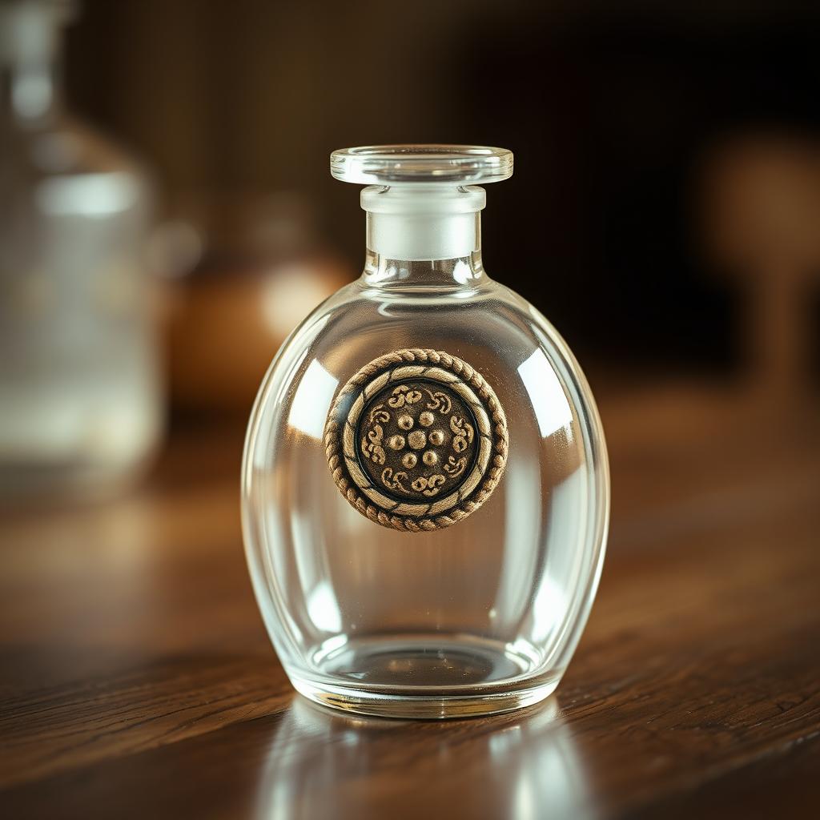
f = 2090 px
Distance of pixel column 402, row 536 from the lens?
Options: 1.038 metres | 0.511 metres
0.511 metres
Need depth of the glass flask @ column 426, row 465 from the camera.
Options: 0.929 metres | 0.502 metres
0.502 metres
Where along the depth axis is the ornate button medallion, counting from the camera?
Options: 0.284 metres | 0.501 metres
0.501 metres
I'd like to know how much farther pixel column 768, row 622 is than the bottle neck @ column 424, row 235 from where the camera is.
Options: 0.100 metres | 0.150 metres
0.100 metres
the depth at the braided rope border?
Options: 0.869 metres | 0.504 metres
0.504 metres
Not the pixel distance, the real one: how far is the glass flask @ column 426, row 465 from the glass bottle base @ column 425, row 677?
Options: 0.259 metres | 0.054 metres | 0.025 metres | 0.119 metres
0.054 metres
